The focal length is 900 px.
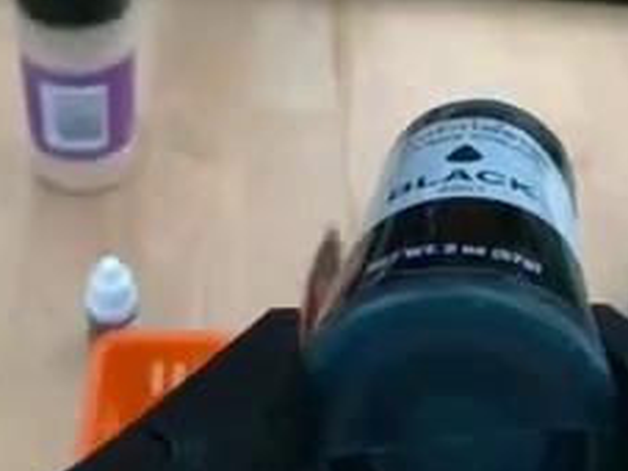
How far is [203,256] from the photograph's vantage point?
391mm

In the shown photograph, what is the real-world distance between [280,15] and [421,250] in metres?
0.438

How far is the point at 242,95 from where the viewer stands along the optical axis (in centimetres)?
46.4

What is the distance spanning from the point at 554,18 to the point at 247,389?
51.0 cm

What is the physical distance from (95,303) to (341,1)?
27.6 cm

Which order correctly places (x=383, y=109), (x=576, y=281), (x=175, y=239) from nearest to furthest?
(x=576, y=281), (x=175, y=239), (x=383, y=109)

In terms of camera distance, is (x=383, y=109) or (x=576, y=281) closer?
(x=576, y=281)

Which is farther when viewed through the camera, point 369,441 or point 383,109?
point 383,109

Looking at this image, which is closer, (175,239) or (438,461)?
(438,461)

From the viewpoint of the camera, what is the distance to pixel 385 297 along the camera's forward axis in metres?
0.089

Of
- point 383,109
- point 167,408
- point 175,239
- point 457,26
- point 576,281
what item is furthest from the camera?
point 457,26

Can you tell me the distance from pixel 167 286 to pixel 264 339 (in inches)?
11.36

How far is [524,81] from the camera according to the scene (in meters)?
0.500

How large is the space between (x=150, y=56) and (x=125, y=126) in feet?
0.321

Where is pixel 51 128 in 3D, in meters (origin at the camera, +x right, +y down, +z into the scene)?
(-0.109, -0.045, 0.377)

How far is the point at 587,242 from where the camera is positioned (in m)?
0.424

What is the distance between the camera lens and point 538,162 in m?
0.122

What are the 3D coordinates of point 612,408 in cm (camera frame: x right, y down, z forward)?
(2.9, 1.7, 8.6)

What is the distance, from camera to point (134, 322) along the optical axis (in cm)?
34.4

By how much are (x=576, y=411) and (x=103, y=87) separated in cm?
30.8

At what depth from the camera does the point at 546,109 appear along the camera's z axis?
485 millimetres

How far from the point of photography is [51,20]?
33.7cm

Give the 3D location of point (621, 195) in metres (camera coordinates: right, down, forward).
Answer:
(0.155, -0.020, 0.447)
